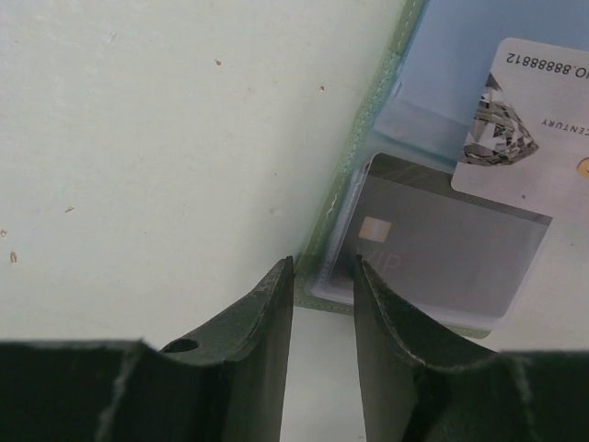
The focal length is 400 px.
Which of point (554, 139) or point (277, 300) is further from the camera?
point (554, 139)

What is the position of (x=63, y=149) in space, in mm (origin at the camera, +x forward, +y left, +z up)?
(122, 68, 21)

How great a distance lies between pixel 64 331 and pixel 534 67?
183mm

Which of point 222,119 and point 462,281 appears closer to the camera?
point 222,119

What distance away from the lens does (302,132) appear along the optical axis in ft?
0.437

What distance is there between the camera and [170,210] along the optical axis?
0.448 feet

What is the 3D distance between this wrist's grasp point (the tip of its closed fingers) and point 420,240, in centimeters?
3.9

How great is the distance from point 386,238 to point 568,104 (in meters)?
0.073

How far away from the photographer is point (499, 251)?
159 mm

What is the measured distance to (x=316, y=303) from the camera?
0.541 feet

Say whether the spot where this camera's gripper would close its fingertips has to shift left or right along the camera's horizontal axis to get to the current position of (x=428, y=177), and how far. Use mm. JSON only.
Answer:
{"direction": "right", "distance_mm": 38}

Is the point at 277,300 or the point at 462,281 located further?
the point at 462,281

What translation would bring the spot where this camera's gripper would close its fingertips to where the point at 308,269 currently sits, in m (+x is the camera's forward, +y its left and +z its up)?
(0.006, 0.005, -0.002)

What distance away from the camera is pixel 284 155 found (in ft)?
0.445

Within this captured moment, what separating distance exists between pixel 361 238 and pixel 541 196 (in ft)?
0.215

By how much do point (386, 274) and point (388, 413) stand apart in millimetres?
90

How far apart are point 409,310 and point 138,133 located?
0.094m

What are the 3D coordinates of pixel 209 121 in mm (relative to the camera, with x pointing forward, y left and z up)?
(126, 26, 31)

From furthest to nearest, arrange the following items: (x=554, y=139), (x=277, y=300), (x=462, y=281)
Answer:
(x=462, y=281), (x=554, y=139), (x=277, y=300)

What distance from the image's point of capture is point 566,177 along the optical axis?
0.413 ft

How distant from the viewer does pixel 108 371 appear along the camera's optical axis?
0.033 metres

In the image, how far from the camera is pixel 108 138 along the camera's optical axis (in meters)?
0.123

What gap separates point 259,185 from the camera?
0.455 ft

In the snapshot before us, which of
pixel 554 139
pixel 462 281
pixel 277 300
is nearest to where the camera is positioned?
pixel 277 300

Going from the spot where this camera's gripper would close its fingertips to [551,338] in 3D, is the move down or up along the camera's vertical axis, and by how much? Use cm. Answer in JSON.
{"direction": "down", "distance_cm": 4.9}

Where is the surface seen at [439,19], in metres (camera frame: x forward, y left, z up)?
(0.121, -0.046, 0.064)

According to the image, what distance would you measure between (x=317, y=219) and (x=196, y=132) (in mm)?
53
